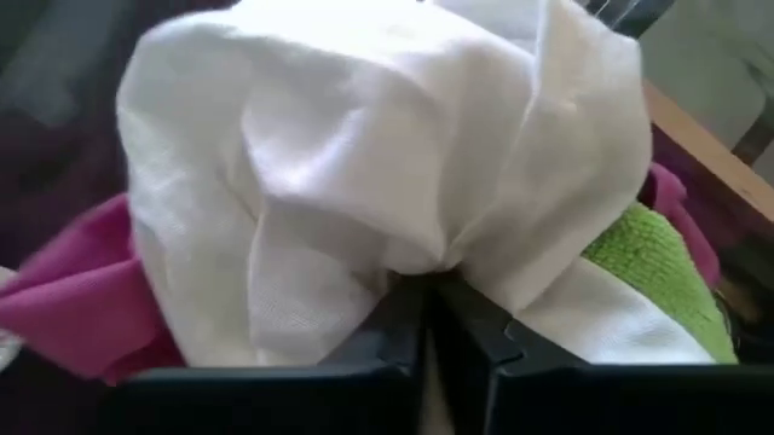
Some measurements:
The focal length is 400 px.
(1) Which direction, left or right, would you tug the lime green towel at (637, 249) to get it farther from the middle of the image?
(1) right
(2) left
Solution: (1)
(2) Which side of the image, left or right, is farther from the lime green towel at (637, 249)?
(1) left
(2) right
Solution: (1)
